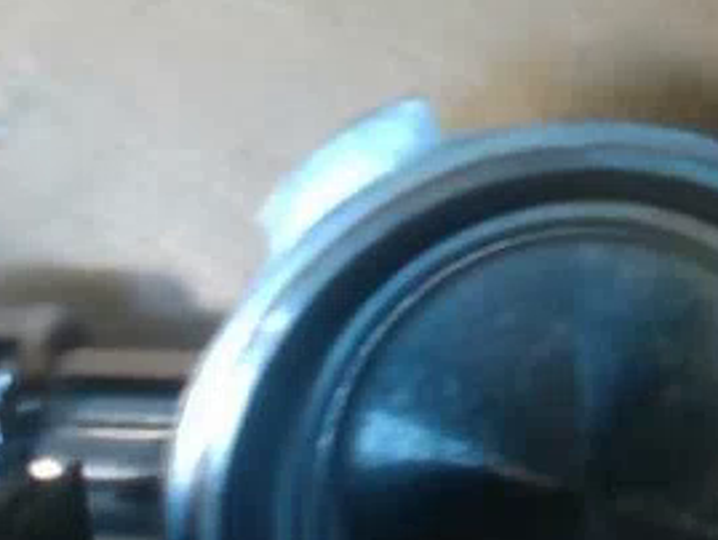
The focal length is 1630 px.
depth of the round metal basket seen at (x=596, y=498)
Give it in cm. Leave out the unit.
12.4
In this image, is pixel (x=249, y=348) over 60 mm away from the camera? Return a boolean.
True
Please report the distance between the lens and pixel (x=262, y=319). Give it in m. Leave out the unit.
0.116
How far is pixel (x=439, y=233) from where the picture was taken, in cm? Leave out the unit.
12.0
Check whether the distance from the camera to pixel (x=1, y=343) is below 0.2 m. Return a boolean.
True
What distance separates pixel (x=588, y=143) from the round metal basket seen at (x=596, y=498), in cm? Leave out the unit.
2.8
